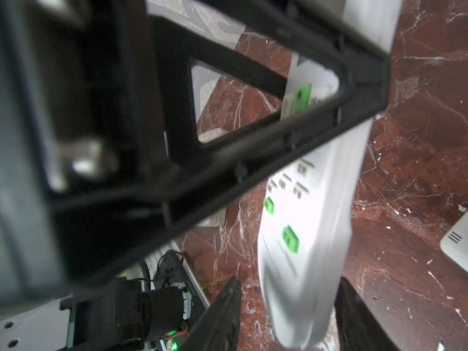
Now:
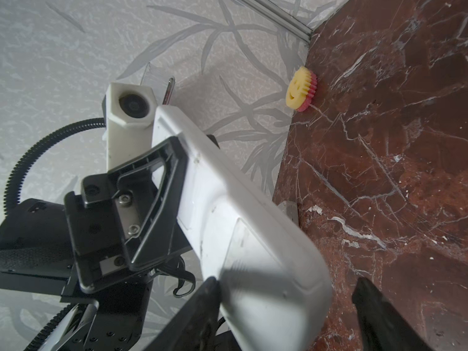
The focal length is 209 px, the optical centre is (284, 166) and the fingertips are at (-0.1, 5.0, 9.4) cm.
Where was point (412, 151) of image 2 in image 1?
[398, 112]
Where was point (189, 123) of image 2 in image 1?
out of view
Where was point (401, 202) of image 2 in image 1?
[371, 164]
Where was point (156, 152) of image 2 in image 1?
out of view
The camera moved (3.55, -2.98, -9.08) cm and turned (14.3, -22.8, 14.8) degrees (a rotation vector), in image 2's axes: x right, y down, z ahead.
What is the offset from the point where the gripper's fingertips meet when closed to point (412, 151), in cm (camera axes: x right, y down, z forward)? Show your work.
Same point in image 1: (398, 112)
Lens distortion: small
Corrected for the turn = (398, 112) rotated by (-14.3, 22.8, -14.8) degrees = (511, 108)
Parallax in x = 511 - 412 = 99 px
Pixels from centre = 511 - 284 = 227 px
Depth = (focal length × move right - pixels from centre × move ahead) / parallax = (209 × 3.55 - 227 × (-9.08)) / 99 = (741.95 - (-2061.16)) / 99 = 2803.11 / 99 = 28.3 cm
Right of the camera = (x - centre x) × depth / focal length = (412 - 284) × 28.3 / 209 = 17.3 cm
Down from the camera = (y - centre y) × depth / focal length = (151 - 166) × 28.3 / 209 = -2.0 cm
From the fingertips = (right, down, depth) - fingertips = (17.3, -2.0, 28.3) - (-0.1, 5.0, 9.4) = (17.4, -7.0, 18.9) cm
Is that point where the fingertips would close? no
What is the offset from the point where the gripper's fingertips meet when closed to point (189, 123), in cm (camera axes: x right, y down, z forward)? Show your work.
Same point in image 1: out of view, so can't triangulate
Depth ≈ 12.5 cm
Right of the camera ≈ -5.7 cm
Down from the camera ≈ -2.4 cm
From the fingertips = (right, down, depth) - fingertips = (-5.7, -2.4, 12.5) - (-0.1, 5.0, 9.4) = (-5.6, -7.4, 3.1) cm
Is that point where the fingertips would close? no
